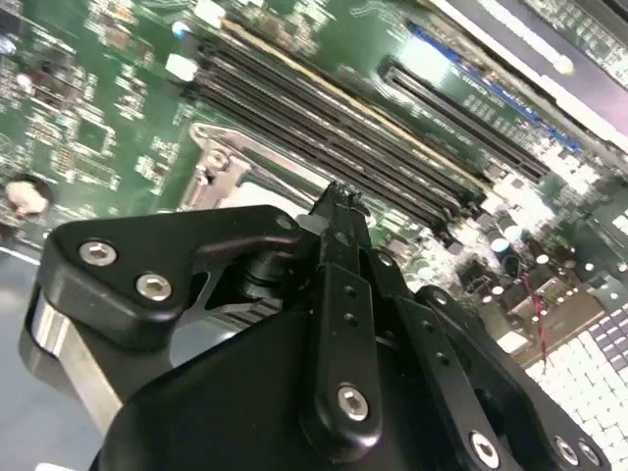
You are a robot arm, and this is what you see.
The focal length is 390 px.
(1) camera distance: pixel (x=127, y=15) less than pixel (x=224, y=234)?
Solution: No
(2) For this image, determine the depth of pixel (x=184, y=64). Reply in plain English.
Solution: Estimated at 15.0 centimeters.
(3) How far is pixel (x=538, y=398) from me, looking through this camera? Reply in plain English.
Solution: 8.9 centimeters, roughly.
(4) I'd like the distance from the camera to pixel (x=441, y=274). Reply in plain English.
Solution: I'd estimate 22.6 centimeters.
(5) Less than 10 centimeters from the camera: is that where pixel (x=338, y=73) is?
Solution: No
(6) Estimate, in the real 3D scene, the distance from pixel (x=224, y=234) to pixel (x=538, y=398). Reply in plain English.
Solution: Looks like 8.2 centimeters.
(7) Depth estimate for pixel (x=196, y=229), please. Reply in plain English.
Solution: The camera is 9.0 centimeters from pixel (x=196, y=229).
